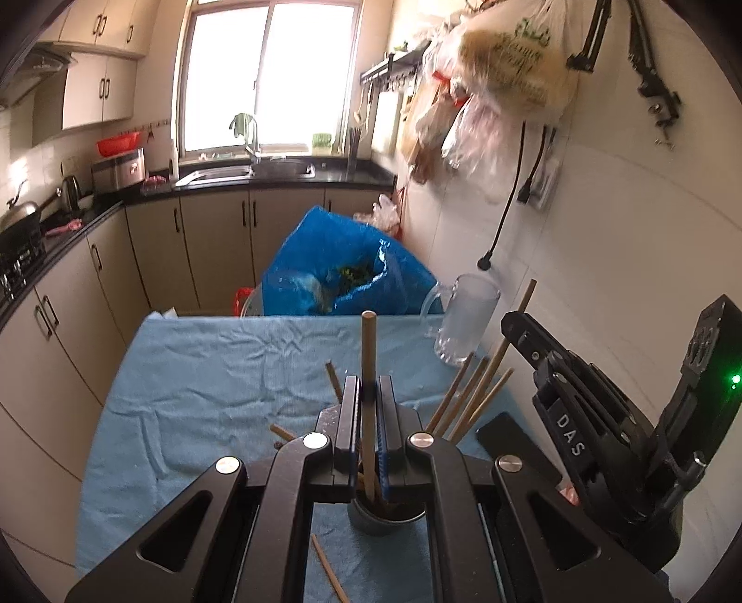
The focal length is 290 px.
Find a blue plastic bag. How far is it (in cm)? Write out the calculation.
Location: (302, 277)
Endpoints: (273, 261), (418, 261)
Size in the image = 418 - 273 = 145 px
Physical size ≈ 39.0 cm
Distance from the camera = focal length · physical size / size in the image = 290 · 39.0 / 145 = 78.0 cm
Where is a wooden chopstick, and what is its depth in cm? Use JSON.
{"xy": [462, 371], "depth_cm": 24.6}
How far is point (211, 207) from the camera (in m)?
1.16
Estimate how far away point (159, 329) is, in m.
0.45
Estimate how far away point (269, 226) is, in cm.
130.4
